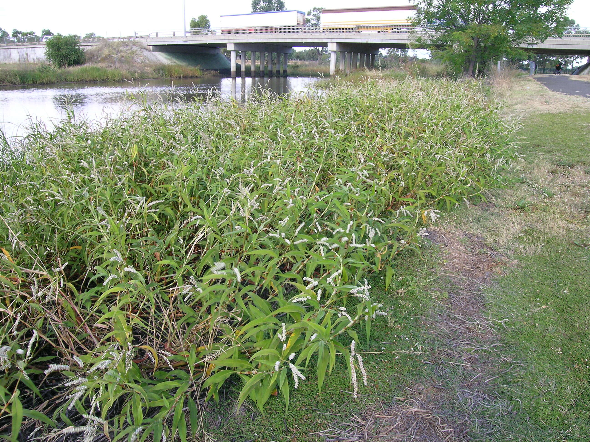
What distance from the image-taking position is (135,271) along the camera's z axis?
1.49 metres

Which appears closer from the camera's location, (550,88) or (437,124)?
(437,124)

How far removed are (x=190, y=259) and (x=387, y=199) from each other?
66.3 inches

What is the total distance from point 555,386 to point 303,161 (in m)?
2.28

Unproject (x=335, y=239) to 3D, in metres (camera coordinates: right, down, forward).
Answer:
(0.22, 0.10, 2.08)

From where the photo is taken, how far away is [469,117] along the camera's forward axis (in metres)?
4.97

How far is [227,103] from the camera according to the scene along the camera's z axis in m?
4.72

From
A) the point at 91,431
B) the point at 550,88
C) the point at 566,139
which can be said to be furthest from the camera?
the point at 550,88

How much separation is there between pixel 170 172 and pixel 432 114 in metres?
3.46

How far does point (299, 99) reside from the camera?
5.35 meters

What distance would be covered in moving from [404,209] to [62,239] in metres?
2.23

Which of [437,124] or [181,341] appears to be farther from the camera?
[437,124]

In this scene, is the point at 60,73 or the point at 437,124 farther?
the point at 60,73

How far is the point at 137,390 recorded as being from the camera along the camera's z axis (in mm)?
1373

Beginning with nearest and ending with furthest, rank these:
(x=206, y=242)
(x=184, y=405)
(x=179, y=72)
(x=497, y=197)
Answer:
(x=184, y=405) < (x=206, y=242) < (x=497, y=197) < (x=179, y=72)

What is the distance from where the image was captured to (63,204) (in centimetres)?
239

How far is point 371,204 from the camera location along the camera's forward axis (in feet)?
8.58

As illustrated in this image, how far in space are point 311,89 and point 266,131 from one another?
2.36 meters

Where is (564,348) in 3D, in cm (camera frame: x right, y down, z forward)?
(139, 66, 196)

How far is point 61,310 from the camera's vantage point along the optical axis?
193 cm

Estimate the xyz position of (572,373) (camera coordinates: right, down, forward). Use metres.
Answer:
(1.32, 0.72, 1.79)

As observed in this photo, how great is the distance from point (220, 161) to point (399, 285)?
164 cm

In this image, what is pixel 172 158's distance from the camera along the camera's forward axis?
2.94 meters
